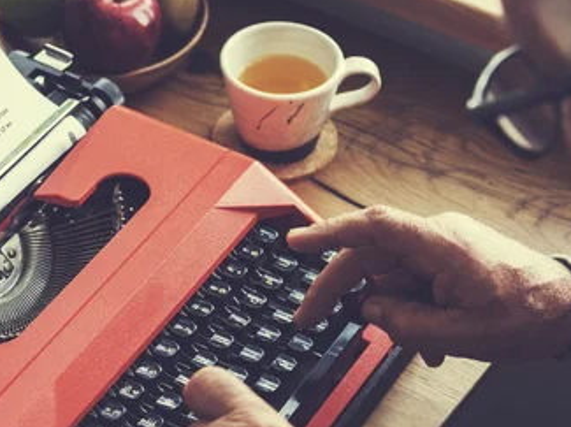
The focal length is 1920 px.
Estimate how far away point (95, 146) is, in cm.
120.8
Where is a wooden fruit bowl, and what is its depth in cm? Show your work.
Location: (123, 78)
Edge pixels: (4, 43), (188, 55)
Apparent size = √((188 - 4)² + (55 - 43)²) = 184 px
True size ≈ 12.9 cm
Depth = focal length × true size / apparent size = 1920 × 12.9 / 184 = 134.6 cm
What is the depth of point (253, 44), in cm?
129.8
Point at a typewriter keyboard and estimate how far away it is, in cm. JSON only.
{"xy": [192, 345], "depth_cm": 114.2}
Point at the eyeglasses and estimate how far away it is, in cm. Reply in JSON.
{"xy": [542, 95], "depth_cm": 89.5}
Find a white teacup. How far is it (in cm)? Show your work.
Location: (290, 108)
Edge pixels: (227, 92), (378, 76)
Apparent size = √((378 - 227)² + (92 - 76)²) = 152 px
True size ≈ 10.2 cm
Depth = focal length × true size / apparent size = 1920 × 10.2 / 152 = 128.8 cm
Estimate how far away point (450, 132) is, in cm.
133.4
